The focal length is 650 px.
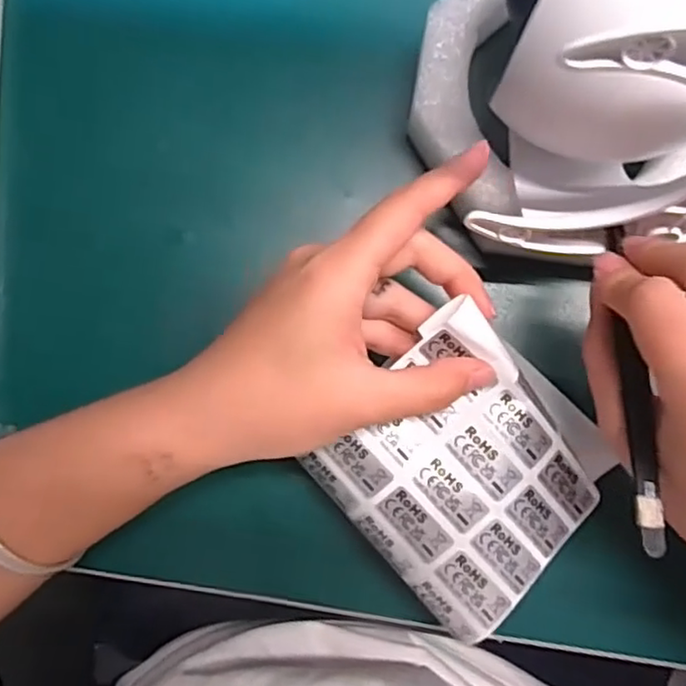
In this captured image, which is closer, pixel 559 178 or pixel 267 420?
pixel 267 420

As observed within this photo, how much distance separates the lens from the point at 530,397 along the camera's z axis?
263mm

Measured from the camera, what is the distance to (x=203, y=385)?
0.235 metres

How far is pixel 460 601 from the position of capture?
26.8 cm

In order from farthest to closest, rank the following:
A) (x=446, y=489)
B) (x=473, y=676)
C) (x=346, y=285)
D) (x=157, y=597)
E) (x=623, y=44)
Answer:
(x=157, y=597), (x=473, y=676), (x=446, y=489), (x=346, y=285), (x=623, y=44)

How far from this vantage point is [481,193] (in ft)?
0.896

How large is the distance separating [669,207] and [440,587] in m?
0.170

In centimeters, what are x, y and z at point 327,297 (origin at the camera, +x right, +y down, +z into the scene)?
(-0.5, -1.6, 22.6)

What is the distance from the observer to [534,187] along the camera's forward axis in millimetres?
263

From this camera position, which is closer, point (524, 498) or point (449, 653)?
point (524, 498)

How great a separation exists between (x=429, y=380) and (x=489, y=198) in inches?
3.40

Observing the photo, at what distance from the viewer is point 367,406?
0.235m

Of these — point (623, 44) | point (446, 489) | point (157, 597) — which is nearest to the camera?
point (623, 44)

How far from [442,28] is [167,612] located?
1.488ft

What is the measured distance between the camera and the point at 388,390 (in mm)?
237

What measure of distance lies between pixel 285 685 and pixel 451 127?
0.814 feet

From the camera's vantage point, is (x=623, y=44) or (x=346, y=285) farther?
(x=346, y=285)

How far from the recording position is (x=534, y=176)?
0.268 m

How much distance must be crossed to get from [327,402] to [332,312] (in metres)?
0.032

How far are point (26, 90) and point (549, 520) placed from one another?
322 mm

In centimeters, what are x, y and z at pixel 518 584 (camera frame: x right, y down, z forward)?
(7.1, 9.7, 26.9)

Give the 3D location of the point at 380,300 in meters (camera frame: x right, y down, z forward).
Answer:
(0.015, -0.018, 0.268)

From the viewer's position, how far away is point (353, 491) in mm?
271
